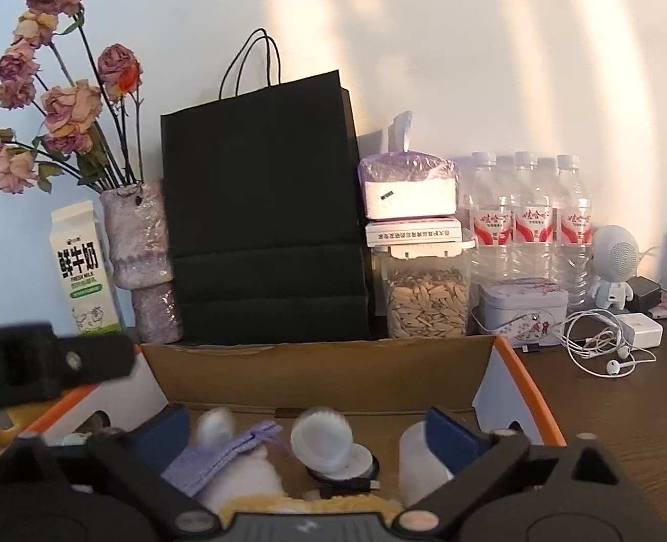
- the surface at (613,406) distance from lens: 26 cm
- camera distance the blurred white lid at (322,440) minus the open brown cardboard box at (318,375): -7 cm
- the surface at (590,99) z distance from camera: 44 cm
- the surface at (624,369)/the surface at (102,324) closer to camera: the surface at (624,369)
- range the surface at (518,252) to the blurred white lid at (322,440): 37 cm
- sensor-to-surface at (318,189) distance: 43 cm
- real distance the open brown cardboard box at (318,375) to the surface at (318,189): 21 cm
